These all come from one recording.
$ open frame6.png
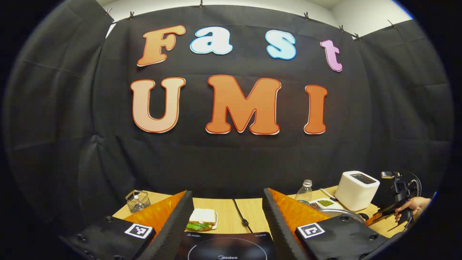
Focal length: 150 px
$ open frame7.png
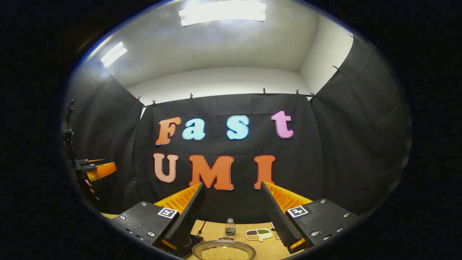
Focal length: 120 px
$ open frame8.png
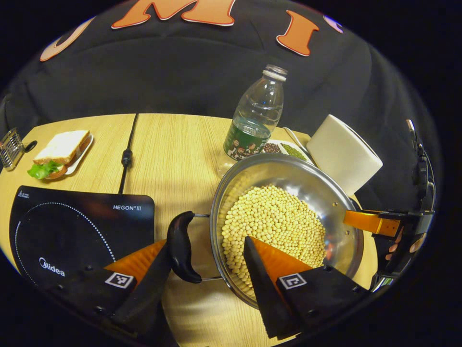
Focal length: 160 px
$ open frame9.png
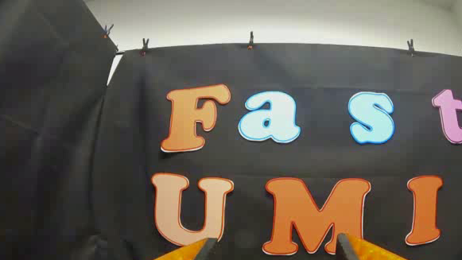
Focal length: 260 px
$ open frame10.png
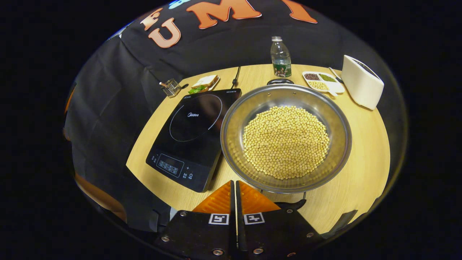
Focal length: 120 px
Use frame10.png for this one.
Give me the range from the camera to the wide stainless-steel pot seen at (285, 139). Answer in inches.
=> 9.4 in
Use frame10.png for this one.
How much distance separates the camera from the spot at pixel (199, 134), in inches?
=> 11.2 in
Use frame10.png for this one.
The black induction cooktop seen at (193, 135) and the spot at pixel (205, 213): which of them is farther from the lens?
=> the black induction cooktop seen at (193, 135)
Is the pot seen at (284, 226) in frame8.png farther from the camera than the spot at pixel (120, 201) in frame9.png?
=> no
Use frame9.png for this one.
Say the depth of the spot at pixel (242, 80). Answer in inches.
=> 39.3 in
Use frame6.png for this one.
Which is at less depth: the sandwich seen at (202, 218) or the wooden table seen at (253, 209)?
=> the sandwich
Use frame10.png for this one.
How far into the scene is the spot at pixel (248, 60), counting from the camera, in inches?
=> 22.8 in
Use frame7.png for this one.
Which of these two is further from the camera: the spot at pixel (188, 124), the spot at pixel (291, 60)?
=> the spot at pixel (291, 60)
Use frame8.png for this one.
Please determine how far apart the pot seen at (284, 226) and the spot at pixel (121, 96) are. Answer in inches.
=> 22.1 in
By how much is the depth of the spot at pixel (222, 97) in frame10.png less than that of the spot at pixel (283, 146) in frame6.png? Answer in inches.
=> 14.7 in
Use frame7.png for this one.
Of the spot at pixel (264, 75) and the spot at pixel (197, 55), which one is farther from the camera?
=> the spot at pixel (264, 75)
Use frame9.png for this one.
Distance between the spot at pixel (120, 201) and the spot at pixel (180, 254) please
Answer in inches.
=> 34.5 in
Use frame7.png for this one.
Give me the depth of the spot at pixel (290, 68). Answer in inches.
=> 106.6 in
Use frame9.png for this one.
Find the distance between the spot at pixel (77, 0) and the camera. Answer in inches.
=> 32.4 in
